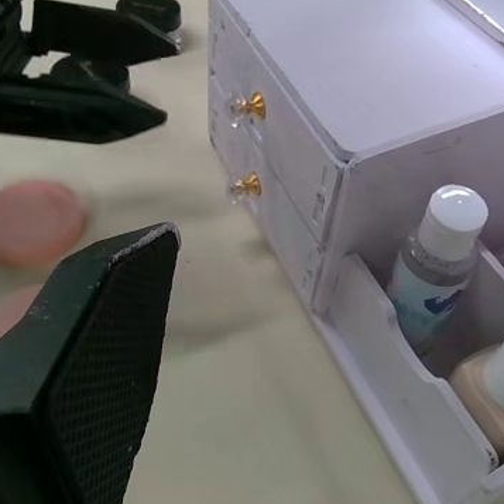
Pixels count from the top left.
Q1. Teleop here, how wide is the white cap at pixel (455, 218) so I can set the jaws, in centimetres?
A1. About 2.1 centimetres

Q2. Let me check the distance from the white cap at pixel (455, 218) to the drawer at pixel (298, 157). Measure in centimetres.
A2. About 8.0 centimetres

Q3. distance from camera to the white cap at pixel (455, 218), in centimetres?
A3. About 20.9 centimetres

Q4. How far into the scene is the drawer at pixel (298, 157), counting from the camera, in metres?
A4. About 0.254 metres

